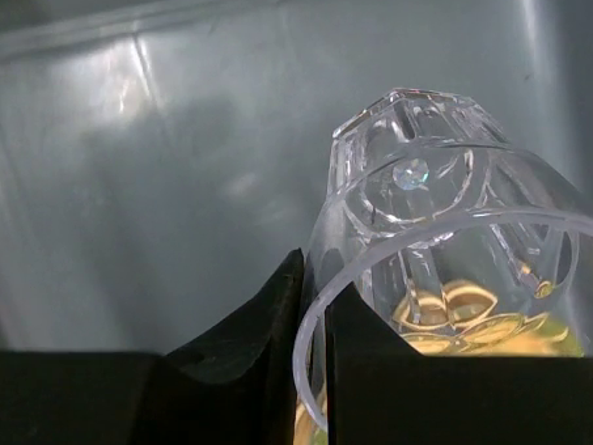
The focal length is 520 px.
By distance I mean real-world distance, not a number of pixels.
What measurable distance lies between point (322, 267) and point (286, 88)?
0.495 ft

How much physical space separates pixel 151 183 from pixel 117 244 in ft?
0.106

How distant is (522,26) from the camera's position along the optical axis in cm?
28.0

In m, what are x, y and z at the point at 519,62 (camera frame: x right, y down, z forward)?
(0.129, -0.093, 0.284)

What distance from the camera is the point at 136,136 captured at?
9.49 inches

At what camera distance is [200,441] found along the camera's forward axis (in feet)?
0.149

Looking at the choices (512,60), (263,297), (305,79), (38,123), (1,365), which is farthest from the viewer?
(512,60)

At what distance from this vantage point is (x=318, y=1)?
250 mm

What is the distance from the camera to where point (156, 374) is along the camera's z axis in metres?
0.035

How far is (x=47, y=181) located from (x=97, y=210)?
0.024 m

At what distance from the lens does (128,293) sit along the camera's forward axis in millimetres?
253

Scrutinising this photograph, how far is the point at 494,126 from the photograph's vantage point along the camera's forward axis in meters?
0.282

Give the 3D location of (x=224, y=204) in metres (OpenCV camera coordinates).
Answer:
(-0.035, -0.009, 0.258)

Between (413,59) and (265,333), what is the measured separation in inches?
8.64

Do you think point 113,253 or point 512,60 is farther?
point 512,60

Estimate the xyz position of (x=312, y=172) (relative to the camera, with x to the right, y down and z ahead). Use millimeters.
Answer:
(8, -26, 266)

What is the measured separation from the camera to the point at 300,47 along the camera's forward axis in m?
0.253

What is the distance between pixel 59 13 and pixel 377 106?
15.2 cm

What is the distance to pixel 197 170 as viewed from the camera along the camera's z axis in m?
0.251

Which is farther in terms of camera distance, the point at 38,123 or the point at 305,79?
the point at 305,79

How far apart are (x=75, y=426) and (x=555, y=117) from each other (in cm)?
31.8

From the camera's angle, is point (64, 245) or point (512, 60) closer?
point (64, 245)

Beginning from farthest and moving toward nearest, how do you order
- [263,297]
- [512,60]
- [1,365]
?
[512,60]
[263,297]
[1,365]
